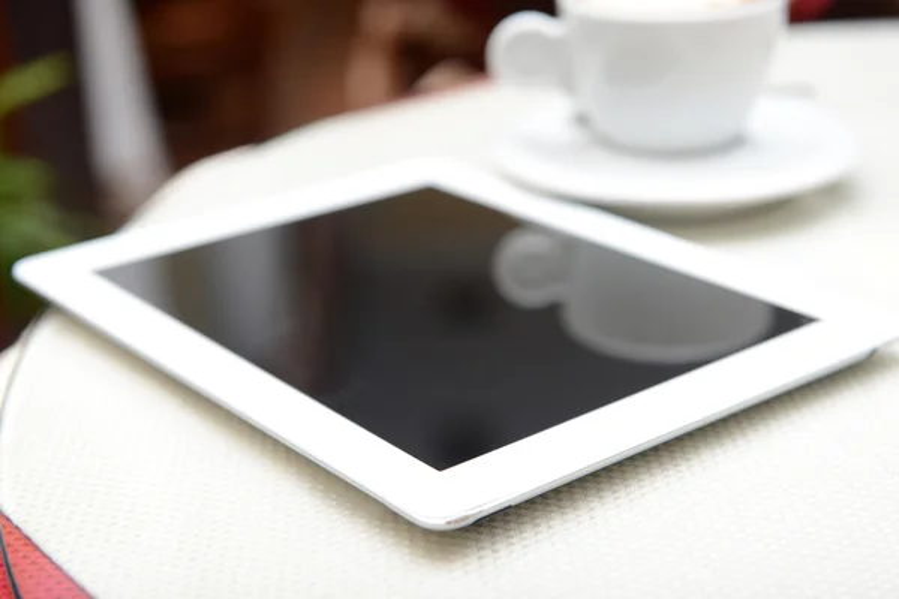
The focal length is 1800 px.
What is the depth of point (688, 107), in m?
0.730
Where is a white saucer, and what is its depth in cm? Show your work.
Pixel: (682, 178)
Edge pixels: (499, 166), (856, 157)
Apparent size = sqrt((856 - 499)^2 + (166 - 157)^2) = 357 px
Physical size ≈ 14.6 cm
Depth = focal length * physical size / apparent size = 1800 * 14.6 / 357 = 73.6 cm
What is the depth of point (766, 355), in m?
0.556
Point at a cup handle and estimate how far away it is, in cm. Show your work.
Pixel: (529, 51)
Edge pixels: (490, 36), (567, 63)
Apparent size = sqrt((567 - 490)^2 + (63 - 36)^2) = 82 px
Physical size ≈ 3.5 cm
Depth = focal length * physical size / apparent size = 1800 * 3.5 / 82 = 76.8 cm
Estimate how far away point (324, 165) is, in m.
0.799
